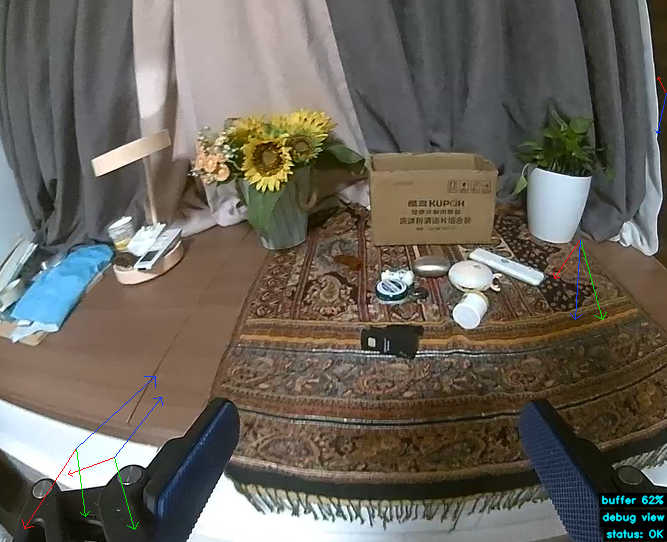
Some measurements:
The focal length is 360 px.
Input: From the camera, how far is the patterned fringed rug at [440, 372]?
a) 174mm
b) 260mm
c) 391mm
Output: c
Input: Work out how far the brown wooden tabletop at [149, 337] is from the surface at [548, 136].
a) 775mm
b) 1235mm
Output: a
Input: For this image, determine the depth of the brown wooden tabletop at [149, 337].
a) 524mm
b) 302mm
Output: a
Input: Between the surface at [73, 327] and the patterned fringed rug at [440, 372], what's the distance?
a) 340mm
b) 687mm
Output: b
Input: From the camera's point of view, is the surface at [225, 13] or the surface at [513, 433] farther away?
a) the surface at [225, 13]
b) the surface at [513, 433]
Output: a
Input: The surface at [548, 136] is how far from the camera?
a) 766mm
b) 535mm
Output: b
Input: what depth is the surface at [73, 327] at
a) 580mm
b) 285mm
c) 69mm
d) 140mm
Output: a
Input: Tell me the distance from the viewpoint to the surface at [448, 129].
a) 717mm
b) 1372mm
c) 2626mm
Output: a
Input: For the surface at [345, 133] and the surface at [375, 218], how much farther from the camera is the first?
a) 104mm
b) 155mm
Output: a
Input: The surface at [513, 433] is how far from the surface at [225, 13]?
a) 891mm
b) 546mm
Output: a
